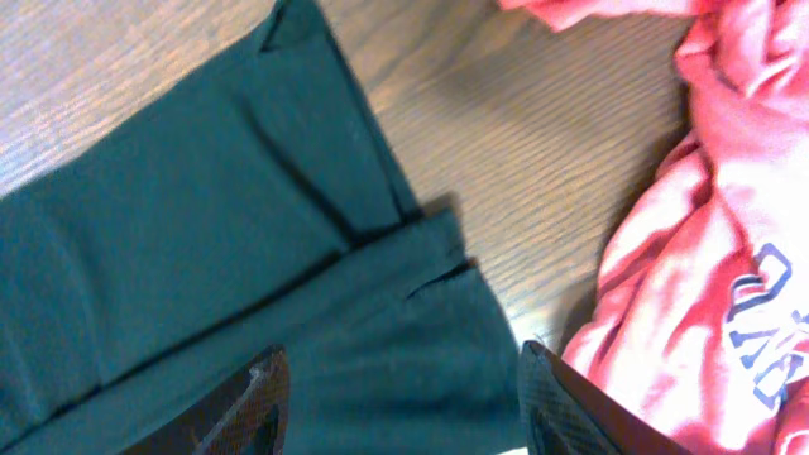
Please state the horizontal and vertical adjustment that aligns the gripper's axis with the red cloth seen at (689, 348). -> Shift 15.1 cm to the right and 7.6 cm down.
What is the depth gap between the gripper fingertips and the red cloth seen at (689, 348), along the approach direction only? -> 9.7 cm.
